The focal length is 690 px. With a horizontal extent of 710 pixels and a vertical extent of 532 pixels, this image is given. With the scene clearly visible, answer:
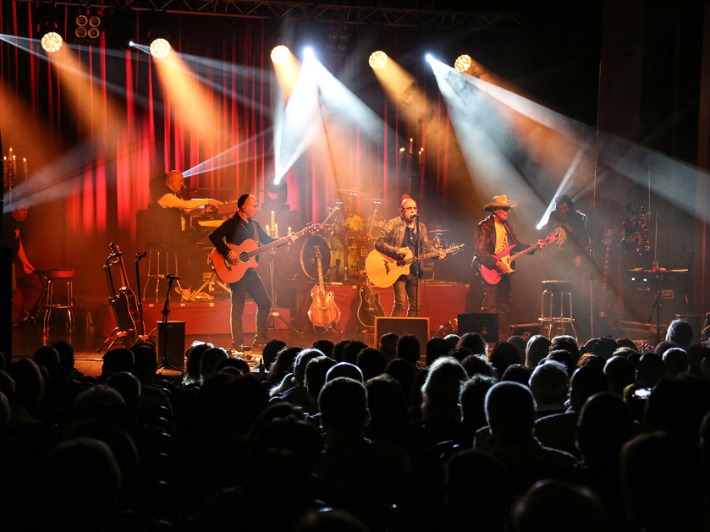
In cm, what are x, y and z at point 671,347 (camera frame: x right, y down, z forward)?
(251, 64, 553)

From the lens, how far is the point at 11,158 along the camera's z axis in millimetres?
12547

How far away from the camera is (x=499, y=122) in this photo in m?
14.0

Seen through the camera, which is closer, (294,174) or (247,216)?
(247,216)

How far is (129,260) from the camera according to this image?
1342 cm

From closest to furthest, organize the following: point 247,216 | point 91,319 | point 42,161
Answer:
point 247,216 → point 91,319 → point 42,161

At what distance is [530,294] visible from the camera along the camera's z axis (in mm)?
12268

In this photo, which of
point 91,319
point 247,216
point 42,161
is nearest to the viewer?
point 247,216

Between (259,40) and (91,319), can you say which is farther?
(259,40)

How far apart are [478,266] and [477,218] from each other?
478 cm

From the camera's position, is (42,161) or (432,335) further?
(42,161)

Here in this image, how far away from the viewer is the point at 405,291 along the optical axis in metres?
9.64

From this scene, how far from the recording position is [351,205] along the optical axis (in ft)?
41.6

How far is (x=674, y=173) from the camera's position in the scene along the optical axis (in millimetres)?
11602

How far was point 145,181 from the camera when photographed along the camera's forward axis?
13.8 m

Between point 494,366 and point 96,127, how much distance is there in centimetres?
1086

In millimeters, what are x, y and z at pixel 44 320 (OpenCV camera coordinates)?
(-4831, 856, 10670)

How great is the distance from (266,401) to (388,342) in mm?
3071

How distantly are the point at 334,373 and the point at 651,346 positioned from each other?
6.45 meters

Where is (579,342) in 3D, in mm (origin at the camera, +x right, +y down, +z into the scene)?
(3290, 1130, 10225)

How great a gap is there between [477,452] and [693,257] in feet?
34.4

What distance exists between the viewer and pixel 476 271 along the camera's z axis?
10.2 m

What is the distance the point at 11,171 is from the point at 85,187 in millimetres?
1367
